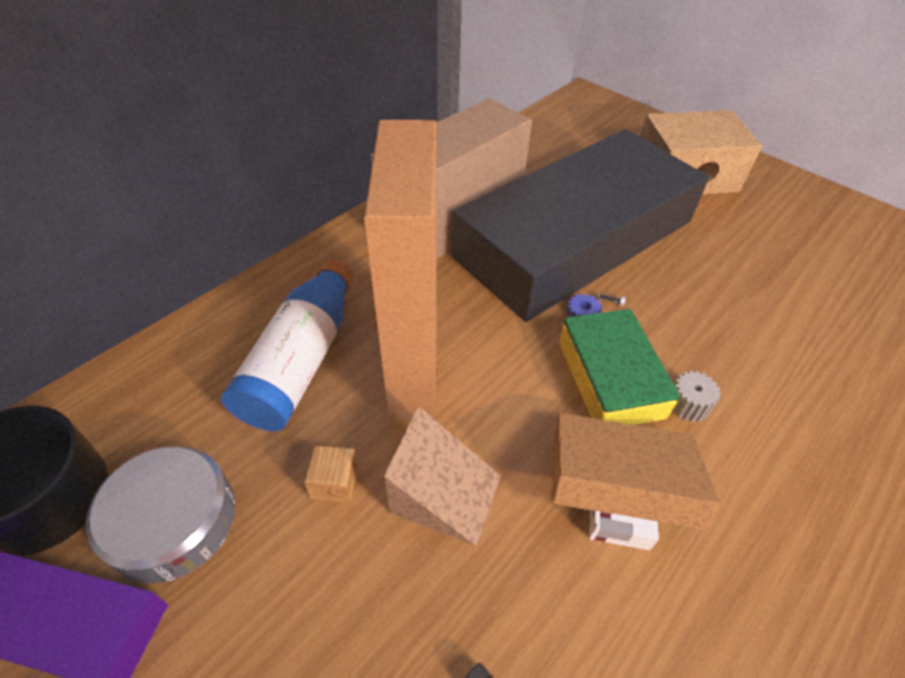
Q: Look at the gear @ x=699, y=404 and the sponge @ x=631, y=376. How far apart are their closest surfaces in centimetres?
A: Approximately 0.6 cm
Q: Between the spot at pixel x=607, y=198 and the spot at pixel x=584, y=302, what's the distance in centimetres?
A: Approximately 10.6 cm
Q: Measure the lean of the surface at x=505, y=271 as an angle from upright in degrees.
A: Approximately 0°
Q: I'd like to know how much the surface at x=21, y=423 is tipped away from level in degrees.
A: Approximately 89°
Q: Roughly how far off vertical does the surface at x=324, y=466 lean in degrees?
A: Approximately 90°
